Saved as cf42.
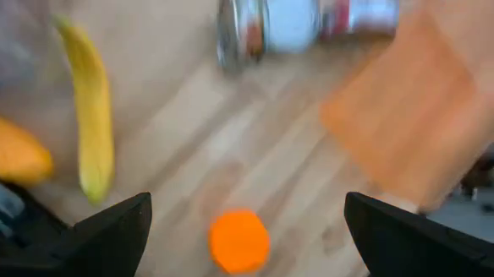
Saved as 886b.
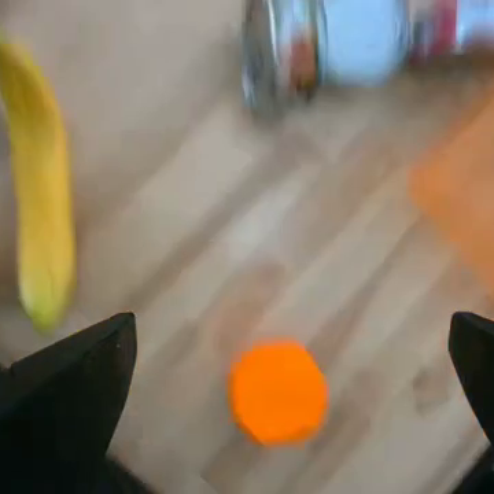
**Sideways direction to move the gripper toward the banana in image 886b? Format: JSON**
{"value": "left"}

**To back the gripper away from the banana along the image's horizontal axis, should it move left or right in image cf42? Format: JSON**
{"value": "right"}

